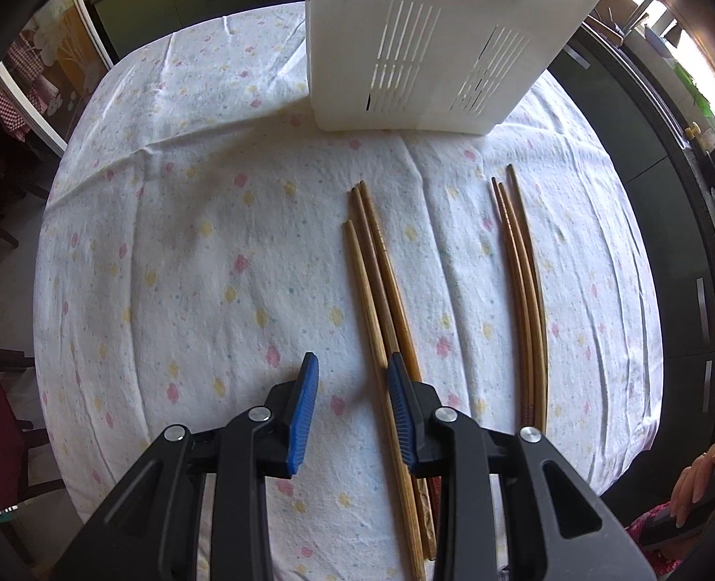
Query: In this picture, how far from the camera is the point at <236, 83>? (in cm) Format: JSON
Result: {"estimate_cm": 16.0}
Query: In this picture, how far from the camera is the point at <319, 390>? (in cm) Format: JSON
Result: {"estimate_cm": 12.8}
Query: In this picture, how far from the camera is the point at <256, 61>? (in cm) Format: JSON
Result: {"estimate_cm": 16.9}
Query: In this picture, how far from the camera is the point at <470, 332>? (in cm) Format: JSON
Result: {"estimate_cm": 14.2}
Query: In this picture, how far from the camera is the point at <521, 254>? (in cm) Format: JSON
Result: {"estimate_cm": 15.3}
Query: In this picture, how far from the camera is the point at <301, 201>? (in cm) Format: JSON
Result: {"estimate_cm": 14.5}
